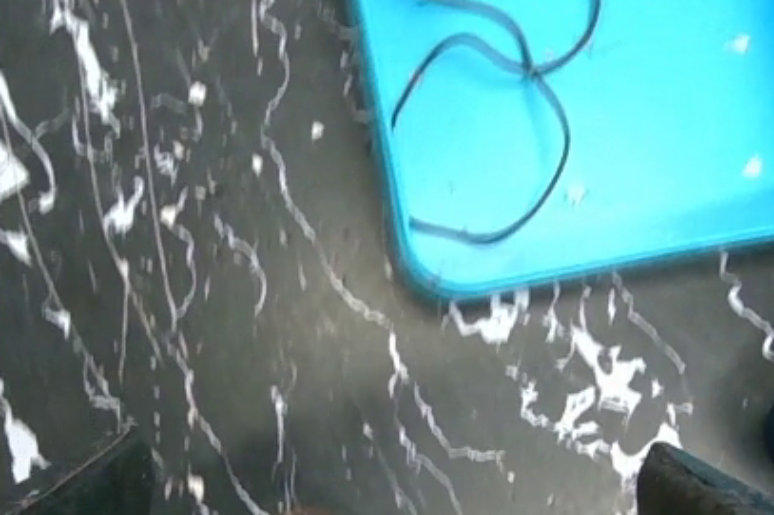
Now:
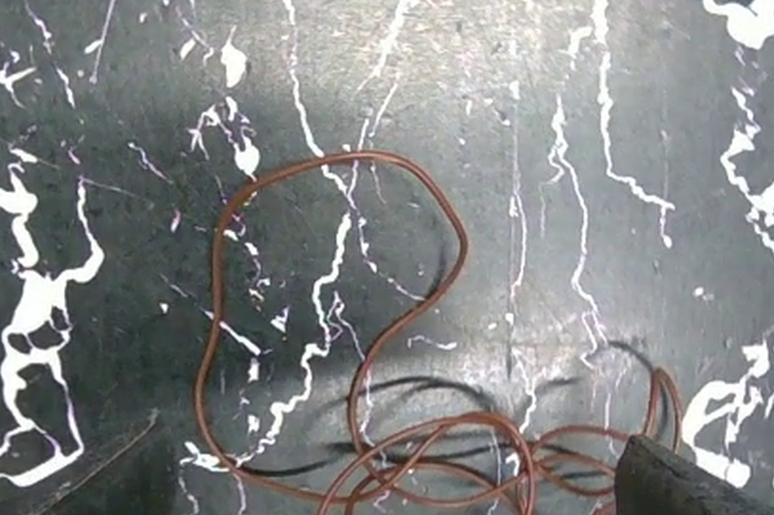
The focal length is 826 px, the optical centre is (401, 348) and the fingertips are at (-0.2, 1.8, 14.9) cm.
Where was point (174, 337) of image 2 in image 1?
out of view
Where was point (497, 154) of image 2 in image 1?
[374, 472]
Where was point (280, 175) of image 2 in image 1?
out of view
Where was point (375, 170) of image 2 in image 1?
[303, 512]
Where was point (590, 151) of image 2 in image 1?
[431, 444]
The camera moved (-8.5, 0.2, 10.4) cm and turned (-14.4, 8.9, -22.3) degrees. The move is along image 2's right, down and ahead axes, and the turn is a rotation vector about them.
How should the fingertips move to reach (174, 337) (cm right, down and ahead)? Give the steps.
In image 1: out of view, so can't triangulate
Estimated depth ≈ 21.2 cm
Right of the camera = (x - centre x) * depth / focal length = (174 - 401) * 21.2 / 826 = -5.8 cm
Down from the camera = (y - centre y) * depth / focal length = (337 - 348) * 21.2 / 826 = -0.3 cm
Offset = (right, down, depth) - fingertips = (-5.8, -0.3, 21.2) - (-0.2, 1.8, 14.9) = (-5.6, -2.1, 6.3) cm
Between the fingers? no
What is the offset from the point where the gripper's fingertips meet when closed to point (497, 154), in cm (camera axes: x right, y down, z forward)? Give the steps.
In image 1: (374, 472)
Lens distortion: small
With the camera's turn undone = (374, 472) rotated by (14.4, -8.9, 22.3) degrees = (241, 223)
Disparity in x = 241 - 497 = -256 px
Pixels from centre = 241 - 401 = -160 px
Depth = (focal length * move right - pixels from centre * move ahead) / disparity = (826 * (-8.5) - (-160) * 10.4) / (-256) = (-7021 - (-1664)) / (-256) = -5357 / (-256) = 20.9 cm
Right of the camera = (x - centre x) * depth / focal length = (497 - 401) * 20.9 / 826 = 2.4 cm
Down from the camera = (y - centre y) * depth / focal length = (154 - 348) * 20.9 / 826 = -4.9 cm
Offset = (right, down, depth) - fingertips = (2.4, -4.9, 20.9) - (-0.2, 1.8, 14.9) = (2.6, -6.7, 6.0) cm
Between the fingers? no
